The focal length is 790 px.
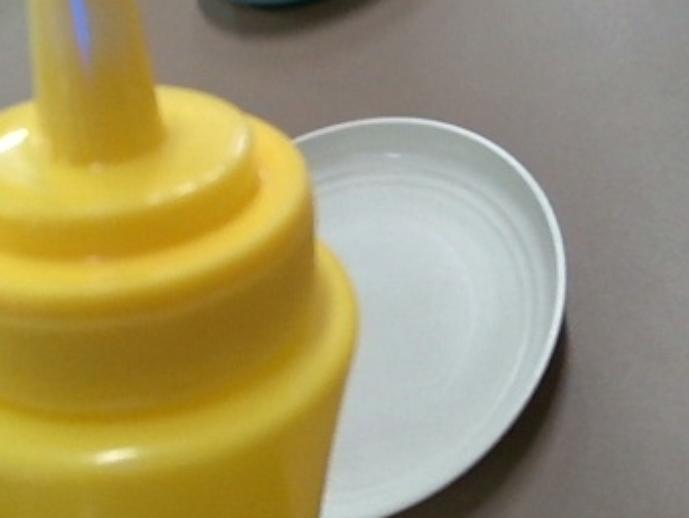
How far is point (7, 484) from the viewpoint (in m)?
0.06

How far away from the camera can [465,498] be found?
0.964ft

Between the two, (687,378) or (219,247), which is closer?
(219,247)

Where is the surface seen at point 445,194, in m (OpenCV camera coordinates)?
(0.045, -0.029, 0.363)

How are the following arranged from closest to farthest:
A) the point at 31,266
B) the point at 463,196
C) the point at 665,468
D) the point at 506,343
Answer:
the point at 31,266 < the point at 665,468 < the point at 506,343 < the point at 463,196

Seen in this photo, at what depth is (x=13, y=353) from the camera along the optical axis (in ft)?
0.19

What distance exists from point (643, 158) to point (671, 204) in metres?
0.03

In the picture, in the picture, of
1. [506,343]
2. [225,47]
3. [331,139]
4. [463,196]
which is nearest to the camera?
[506,343]

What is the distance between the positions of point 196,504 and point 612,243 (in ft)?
0.96

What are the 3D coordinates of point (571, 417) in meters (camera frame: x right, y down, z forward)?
(0.083, 0.059, 0.297)

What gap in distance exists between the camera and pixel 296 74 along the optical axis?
47.0 centimetres

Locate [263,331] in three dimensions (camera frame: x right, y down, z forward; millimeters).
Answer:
(-7, 6, 66)

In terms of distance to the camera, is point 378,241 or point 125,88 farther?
point 378,241

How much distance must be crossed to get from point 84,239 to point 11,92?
59.4cm

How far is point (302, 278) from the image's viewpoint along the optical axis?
6.9 cm

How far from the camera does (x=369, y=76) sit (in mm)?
445

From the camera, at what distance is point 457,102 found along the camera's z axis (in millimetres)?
409

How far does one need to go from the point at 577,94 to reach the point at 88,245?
1.169 ft

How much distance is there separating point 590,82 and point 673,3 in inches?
2.24

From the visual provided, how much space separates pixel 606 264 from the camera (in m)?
0.33

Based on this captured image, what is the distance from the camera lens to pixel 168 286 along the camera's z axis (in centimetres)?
6.0

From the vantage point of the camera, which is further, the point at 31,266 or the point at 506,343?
the point at 506,343

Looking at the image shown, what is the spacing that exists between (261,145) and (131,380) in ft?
0.08
